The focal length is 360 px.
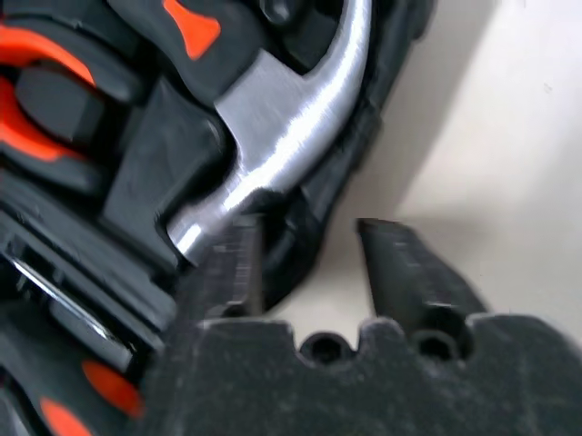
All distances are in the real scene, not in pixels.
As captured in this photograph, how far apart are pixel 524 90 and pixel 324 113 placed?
0.065 meters

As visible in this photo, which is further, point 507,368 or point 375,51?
point 375,51

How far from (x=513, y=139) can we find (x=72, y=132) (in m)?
0.143

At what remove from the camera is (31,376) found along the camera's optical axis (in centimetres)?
12.5

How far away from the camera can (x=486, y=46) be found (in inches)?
4.38

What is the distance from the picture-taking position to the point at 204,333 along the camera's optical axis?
0.061 metres

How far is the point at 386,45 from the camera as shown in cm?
9.7

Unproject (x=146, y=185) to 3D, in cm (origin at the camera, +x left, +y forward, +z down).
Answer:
(4.5, 11.5, -1.0)

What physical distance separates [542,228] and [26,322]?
0.183 m

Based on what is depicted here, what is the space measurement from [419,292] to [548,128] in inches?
3.01

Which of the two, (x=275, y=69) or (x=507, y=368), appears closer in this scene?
(x=507, y=368)

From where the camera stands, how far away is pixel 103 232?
12.5 centimetres

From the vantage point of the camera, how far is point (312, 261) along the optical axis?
10.9cm

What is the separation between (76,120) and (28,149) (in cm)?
2.1

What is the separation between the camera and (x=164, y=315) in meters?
0.116

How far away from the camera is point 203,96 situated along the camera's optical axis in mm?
107

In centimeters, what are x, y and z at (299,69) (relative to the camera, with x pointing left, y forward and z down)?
(-0.4, 10.1, -4.2)

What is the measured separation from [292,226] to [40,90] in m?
0.099

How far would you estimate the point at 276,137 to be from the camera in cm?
10.0

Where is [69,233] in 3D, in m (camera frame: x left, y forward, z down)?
(0.077, 0.127, 0.006)
